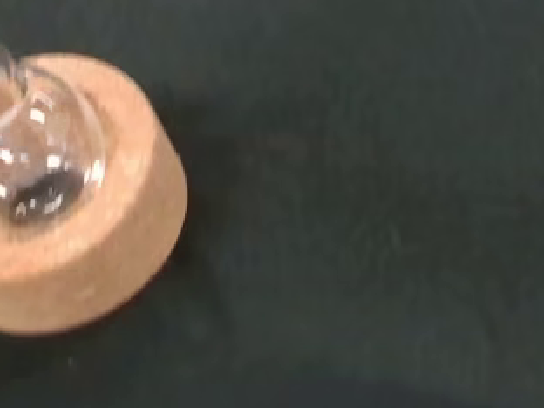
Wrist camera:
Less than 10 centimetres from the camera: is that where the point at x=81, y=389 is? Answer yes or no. No
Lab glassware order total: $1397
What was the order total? The order total was $1397.
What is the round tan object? A cork ring stand
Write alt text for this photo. A rounded clear glass vessel rests in a cork ring on a dark surface.
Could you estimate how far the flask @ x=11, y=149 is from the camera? Approximately 27.2 centimetres.
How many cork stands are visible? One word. One
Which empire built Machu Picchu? The Inca Empire
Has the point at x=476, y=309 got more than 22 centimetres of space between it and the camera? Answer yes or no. Yes
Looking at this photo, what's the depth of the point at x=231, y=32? 35.6 centimetres, roughly.
